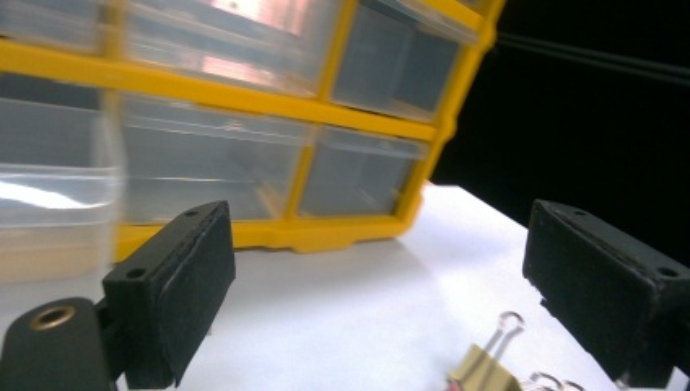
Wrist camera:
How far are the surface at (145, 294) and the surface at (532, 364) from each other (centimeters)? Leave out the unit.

27.7

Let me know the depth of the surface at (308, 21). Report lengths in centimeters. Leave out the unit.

21.4

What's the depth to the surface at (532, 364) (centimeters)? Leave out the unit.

25.3

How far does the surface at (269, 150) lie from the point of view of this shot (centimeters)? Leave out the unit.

24.3

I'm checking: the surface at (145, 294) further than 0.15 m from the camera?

no

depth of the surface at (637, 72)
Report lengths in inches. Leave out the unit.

34.9

